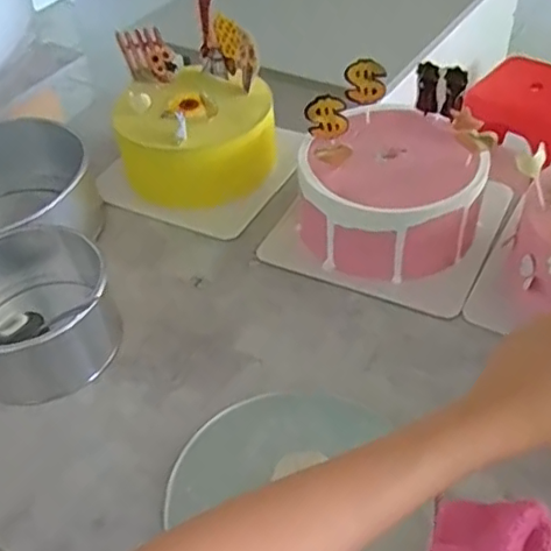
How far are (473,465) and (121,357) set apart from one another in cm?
34.9

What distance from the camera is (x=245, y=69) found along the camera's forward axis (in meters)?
0.735

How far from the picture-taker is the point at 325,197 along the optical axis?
61.4 centimetres

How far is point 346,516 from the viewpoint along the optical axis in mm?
313

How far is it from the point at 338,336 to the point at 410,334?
0.063 metres

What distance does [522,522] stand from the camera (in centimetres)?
42.3

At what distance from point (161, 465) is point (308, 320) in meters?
0.185

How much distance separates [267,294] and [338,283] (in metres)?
0.069

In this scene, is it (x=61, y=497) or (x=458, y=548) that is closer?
(x=458, y=548)

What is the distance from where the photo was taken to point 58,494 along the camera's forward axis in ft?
1.620

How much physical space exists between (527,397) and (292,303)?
0.300 metres

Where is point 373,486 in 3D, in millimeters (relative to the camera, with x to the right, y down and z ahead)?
(48, 103, 318)

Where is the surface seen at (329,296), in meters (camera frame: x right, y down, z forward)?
(0.050, 0.020, 0.620)

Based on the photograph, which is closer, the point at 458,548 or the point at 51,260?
the point at 458,548

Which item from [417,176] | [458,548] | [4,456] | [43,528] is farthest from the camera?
[417,176]

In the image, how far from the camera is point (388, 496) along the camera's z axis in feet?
1.052

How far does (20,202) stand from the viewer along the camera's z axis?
0.772 m

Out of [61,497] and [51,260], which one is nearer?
[61,497]

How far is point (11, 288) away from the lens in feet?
2.043

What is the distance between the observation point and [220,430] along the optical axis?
1.728 feet

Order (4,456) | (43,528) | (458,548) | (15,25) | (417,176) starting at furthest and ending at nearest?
(15,25) → (417,176) → (4,456) → (43,528) → (458,548)

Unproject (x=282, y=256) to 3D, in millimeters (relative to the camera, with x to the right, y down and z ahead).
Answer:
(7, -19, 669)

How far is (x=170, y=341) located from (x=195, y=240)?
0.139 m
